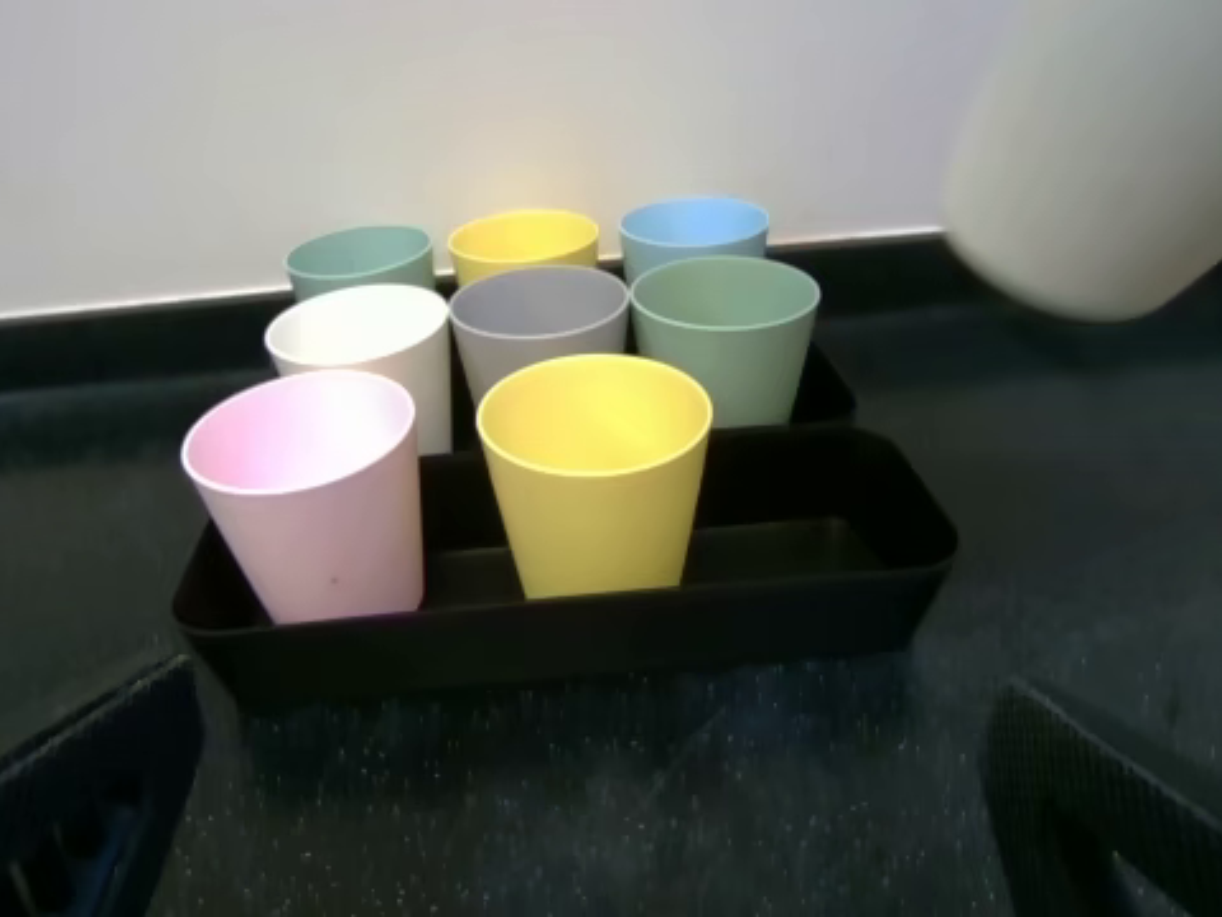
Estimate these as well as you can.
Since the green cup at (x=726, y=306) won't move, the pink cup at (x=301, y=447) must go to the right in the image to meet it.
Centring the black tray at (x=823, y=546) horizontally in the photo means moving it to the left.
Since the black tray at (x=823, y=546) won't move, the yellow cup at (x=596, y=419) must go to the right in the image to meet it.
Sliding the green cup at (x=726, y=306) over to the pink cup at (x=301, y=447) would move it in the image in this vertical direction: down.
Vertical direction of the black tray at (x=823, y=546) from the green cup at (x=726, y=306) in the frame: down
